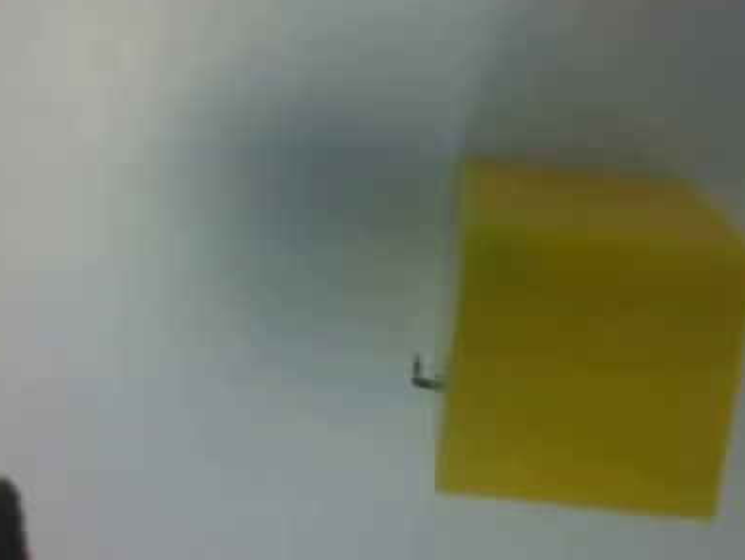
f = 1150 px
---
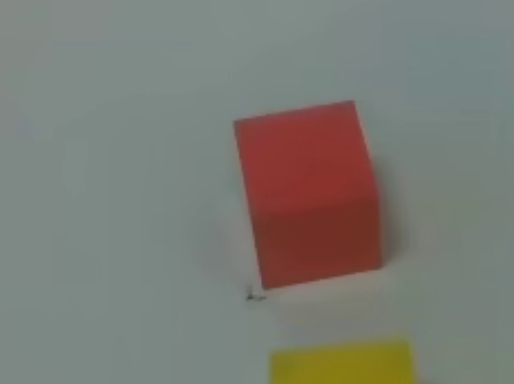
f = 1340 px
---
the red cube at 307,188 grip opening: 0.040 metres
